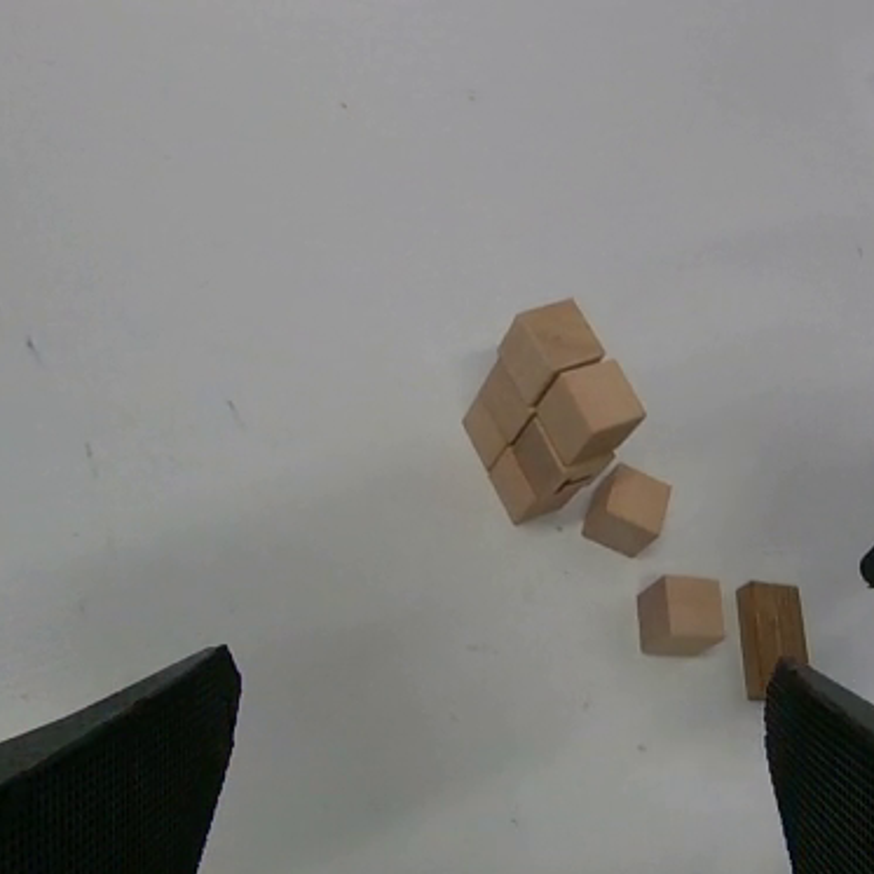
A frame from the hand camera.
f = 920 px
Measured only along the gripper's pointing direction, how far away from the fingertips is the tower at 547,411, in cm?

~21.7 centimeters

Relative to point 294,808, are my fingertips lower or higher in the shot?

higher

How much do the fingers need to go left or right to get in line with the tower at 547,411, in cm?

right 1.0 centimeters

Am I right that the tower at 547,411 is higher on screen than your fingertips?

yes

